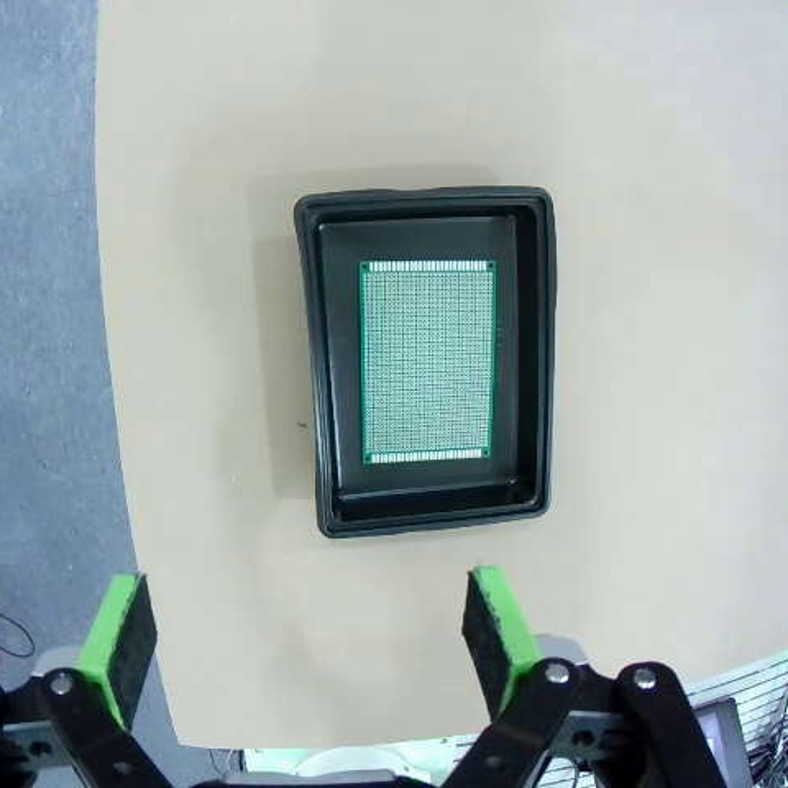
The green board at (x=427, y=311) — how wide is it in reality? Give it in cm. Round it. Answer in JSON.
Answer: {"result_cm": 8}
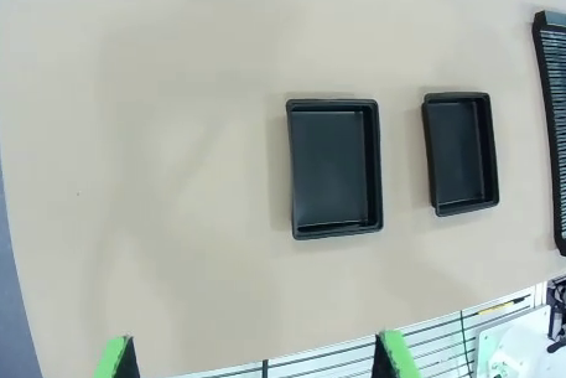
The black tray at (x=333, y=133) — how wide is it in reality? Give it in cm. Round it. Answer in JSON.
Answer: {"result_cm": 13}
